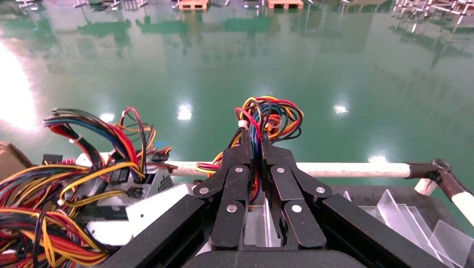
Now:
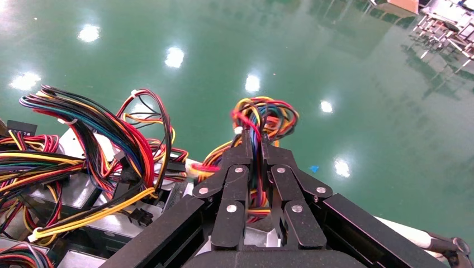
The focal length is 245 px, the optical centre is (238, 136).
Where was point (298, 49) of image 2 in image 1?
[290, 66]
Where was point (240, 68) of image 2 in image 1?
[241, 99]
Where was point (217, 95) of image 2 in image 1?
[226, 128]
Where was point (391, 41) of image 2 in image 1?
[379, 27]
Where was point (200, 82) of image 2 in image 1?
[209, 122]
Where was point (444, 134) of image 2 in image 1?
[469, 92]
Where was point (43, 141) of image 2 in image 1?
[66, 163]
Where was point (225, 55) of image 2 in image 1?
[225, 92]
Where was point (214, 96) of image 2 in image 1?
[224, 130]
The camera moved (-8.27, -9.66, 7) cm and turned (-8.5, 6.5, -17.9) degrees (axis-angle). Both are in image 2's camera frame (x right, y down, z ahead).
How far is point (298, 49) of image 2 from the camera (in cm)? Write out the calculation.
Same point in image 1: (290, 66)
Lens distortion: small
With the camera's turn undone = (290, 66) rotated by (8.5, -6.5, 17.9) degrees = (289, 43)
Shift in x = 289 - 298 = -9 px, too small to triangulate
Estimated depth ~ 292.6 cm
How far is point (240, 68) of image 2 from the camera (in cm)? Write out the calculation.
Same point in image 1: (241, 99)
Lens distortion: small
With the camera's turn undone = (241, 99) rotated by (8.5, -6.5, 17.9) degrees = (231, 60)
Shift in x = 231 - 240 = -9 px, too small to triangulate
Estimated depth ~ 223.7 cm
